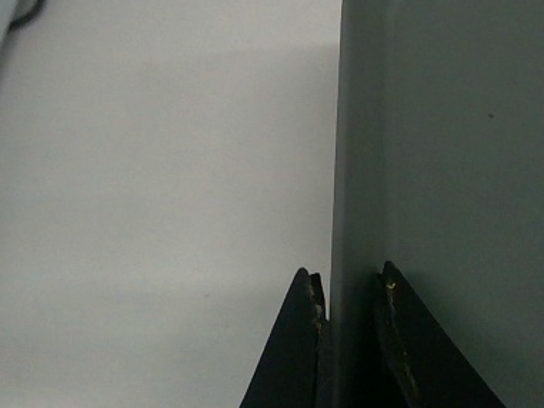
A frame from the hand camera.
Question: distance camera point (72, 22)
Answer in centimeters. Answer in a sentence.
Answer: Point (72, 22) is at a depth of 26cm.

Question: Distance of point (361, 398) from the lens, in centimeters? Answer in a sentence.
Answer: Point (361, 398) appears at a camera distance of 10cm.

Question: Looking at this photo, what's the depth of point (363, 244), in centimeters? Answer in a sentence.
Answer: The distance between the lens and point (363, 244) is 11cm.

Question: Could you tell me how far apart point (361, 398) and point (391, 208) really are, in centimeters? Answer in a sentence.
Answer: As the crow flies, point (361, 398) to point (391, 208) is 4cm.

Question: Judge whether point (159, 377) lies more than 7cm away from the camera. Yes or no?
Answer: Yes.

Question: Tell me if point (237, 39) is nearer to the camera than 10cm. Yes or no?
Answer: No.

